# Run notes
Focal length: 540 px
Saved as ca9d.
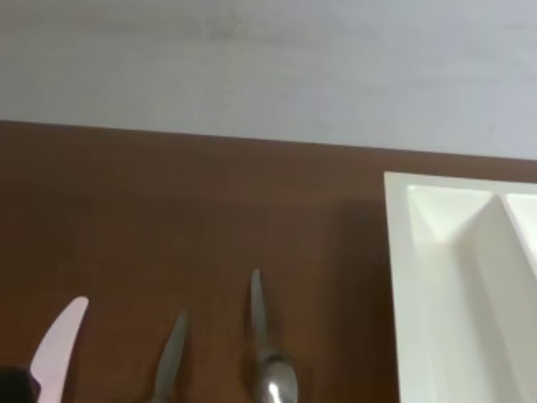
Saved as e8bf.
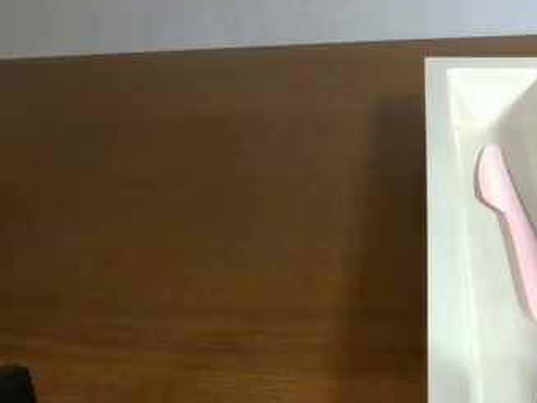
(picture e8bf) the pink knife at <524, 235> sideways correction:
right 15 cm
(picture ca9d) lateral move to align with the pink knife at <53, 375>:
left 14 cm
